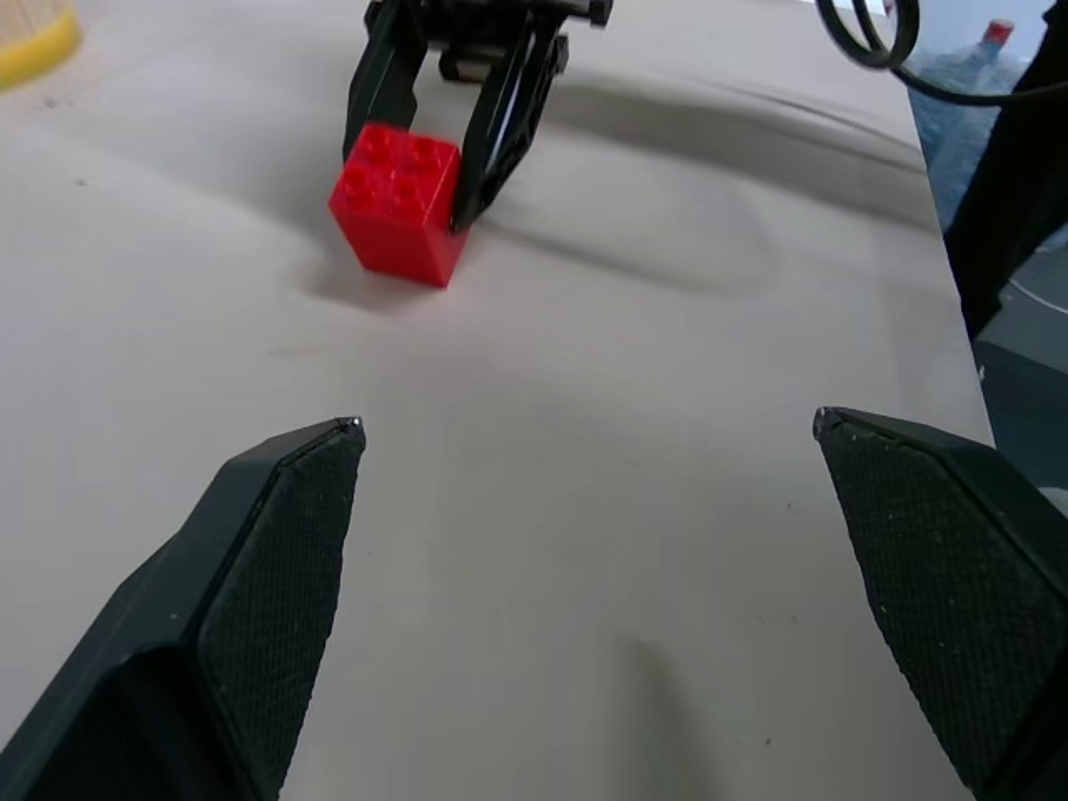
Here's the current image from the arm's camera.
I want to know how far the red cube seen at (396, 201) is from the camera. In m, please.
Approx. 0.197m
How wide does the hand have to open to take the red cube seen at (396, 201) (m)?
Approx. 0.036m
